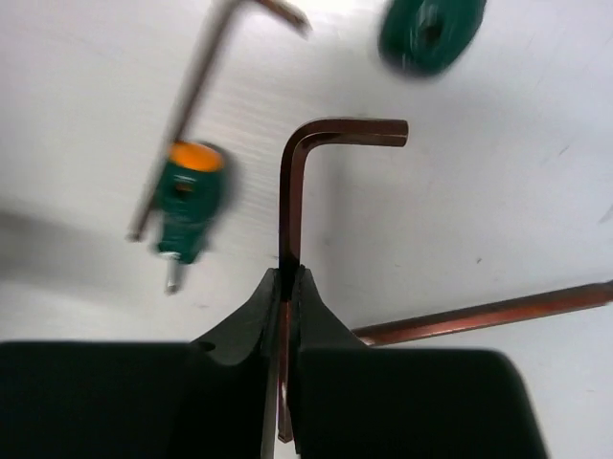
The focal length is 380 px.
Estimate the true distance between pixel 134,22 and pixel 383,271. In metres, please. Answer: Approx. 0.169 metres.
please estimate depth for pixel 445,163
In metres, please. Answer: Approx. 0.177 metres.
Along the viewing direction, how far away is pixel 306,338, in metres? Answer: Approx. 0.081 metres.
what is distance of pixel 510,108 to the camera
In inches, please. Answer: Approx. 6.4 inches.
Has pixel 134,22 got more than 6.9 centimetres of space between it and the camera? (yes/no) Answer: Yes.
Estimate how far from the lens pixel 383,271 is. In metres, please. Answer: Approx. 0.207 metres.
